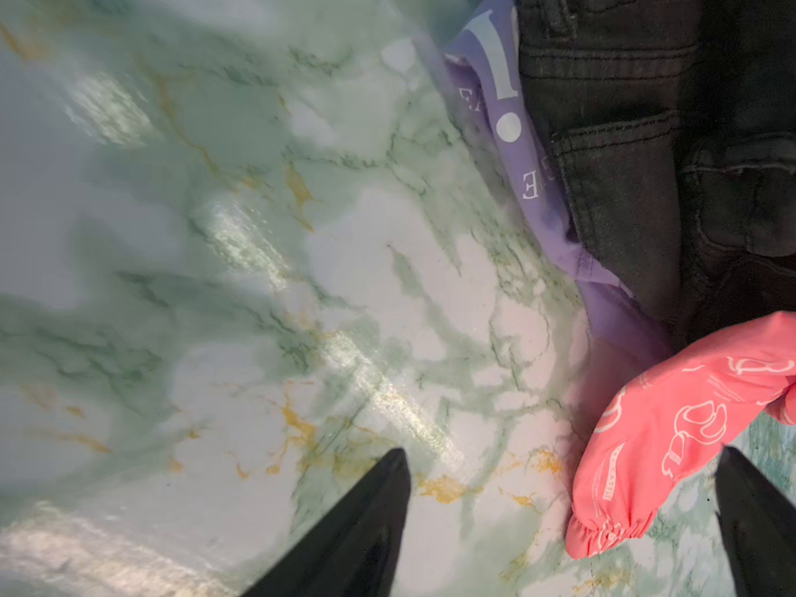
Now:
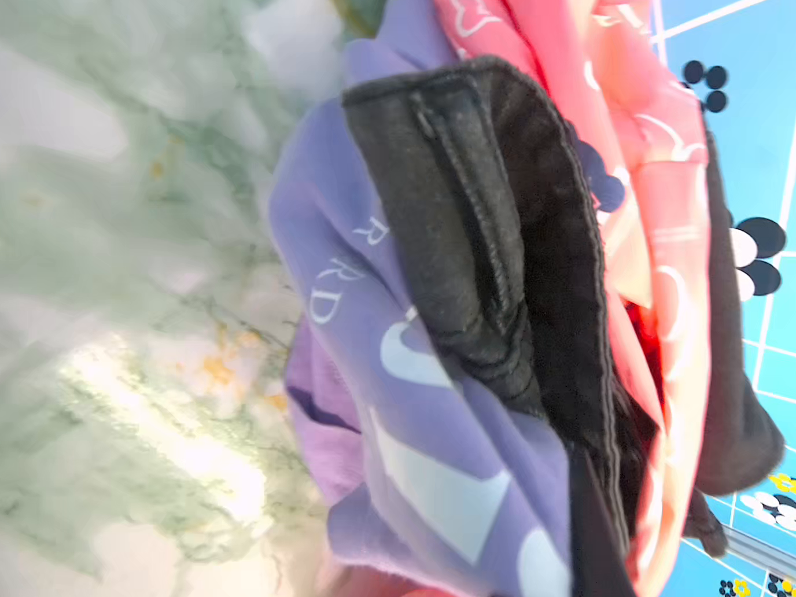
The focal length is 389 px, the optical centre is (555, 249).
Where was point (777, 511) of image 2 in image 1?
out of view
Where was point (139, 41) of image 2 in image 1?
out of view
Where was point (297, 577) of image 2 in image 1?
[553, 345]
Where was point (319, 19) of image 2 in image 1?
out of view
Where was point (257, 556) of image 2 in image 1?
[532, 312]
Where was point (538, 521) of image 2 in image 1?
moved
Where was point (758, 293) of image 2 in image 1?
out of view
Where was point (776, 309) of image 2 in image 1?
out of view
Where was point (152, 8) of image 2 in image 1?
out of view
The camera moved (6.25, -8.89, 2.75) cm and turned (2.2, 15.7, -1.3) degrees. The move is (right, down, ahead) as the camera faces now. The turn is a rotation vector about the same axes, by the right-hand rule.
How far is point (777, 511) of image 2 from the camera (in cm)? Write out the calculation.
Match in image 1: out of view, so can't triangulate
Estimated depth ≈ 75.6 cm
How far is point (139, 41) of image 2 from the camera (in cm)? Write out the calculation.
Match in image 1: out of view, so can't triangulate
Estimated depth ≈ 12.7 cm
